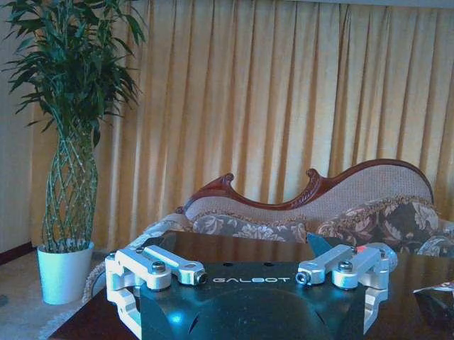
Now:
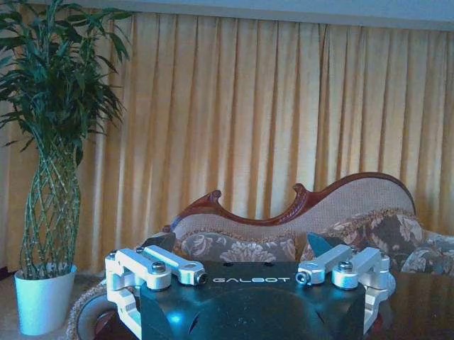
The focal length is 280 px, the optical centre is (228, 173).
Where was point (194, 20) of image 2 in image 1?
[211, 1]
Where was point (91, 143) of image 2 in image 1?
[108, 125]
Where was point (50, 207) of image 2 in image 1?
[69, 185]
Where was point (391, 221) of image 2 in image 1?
[406, 208]
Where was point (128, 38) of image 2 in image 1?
[144, 20]
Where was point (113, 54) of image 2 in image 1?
[129, 37]
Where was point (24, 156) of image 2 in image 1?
[45, 137]
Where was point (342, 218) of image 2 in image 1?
[355, 204]
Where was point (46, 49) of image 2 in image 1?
[65, 31]
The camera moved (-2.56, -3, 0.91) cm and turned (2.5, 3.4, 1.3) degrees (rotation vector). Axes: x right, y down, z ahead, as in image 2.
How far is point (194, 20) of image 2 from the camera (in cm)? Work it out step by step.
Match in image 1: (211, 1)
Lens distortion: small
Without the rotation = (211, 1) rotated by (-2.5, -3.4, -1.3) degrees = (191, 17)
Disparity in x = 191 − 194 = -3 px, too small to triangulate
Depth ≈ 239.9 cm
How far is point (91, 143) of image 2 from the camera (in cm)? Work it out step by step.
Match in image 1: (108, 125)
Lens distortion: small
Without the rotation = (108, 125) rotated by (-2.5, -3.4, -1.3) degrees = (88, 139)
Disparity in y = 139 − 143 = -4 px, too small to triangulate
Depth ≈ 239.7 cm
